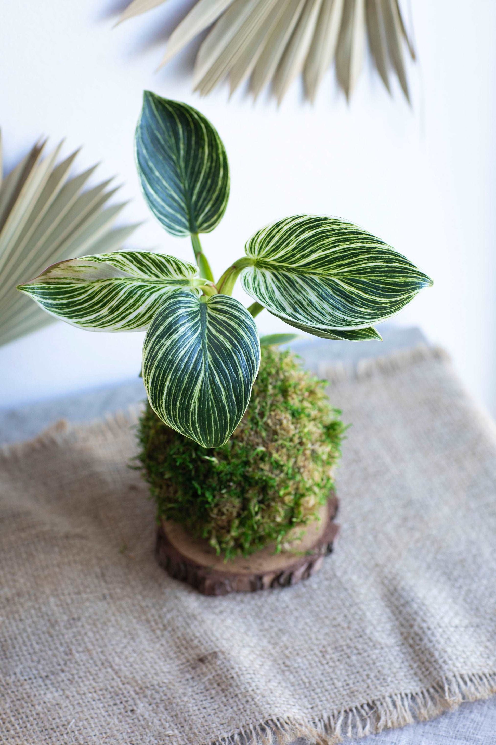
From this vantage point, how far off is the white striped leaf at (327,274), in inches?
19 inches.
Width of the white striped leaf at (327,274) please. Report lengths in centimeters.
5 centimeters.
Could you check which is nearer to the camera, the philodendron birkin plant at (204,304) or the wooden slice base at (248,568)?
The philodendron birkin plant.
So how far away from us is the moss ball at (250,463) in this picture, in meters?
0.54 meters.
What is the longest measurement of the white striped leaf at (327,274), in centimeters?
9 centimeters.
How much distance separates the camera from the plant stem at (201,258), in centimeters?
52 centimeters.
